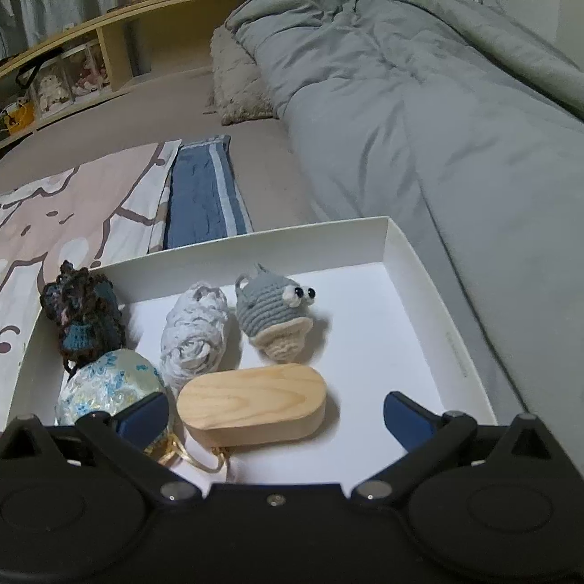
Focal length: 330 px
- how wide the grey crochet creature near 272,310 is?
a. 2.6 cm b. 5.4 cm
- b
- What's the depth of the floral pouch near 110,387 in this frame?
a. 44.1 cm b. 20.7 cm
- b
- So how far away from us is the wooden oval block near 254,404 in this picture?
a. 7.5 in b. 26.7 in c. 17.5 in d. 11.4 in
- a
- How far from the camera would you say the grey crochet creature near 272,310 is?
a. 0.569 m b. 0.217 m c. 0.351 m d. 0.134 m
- b
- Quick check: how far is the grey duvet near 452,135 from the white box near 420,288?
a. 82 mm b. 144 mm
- b
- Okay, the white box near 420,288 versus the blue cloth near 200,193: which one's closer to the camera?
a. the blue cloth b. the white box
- b
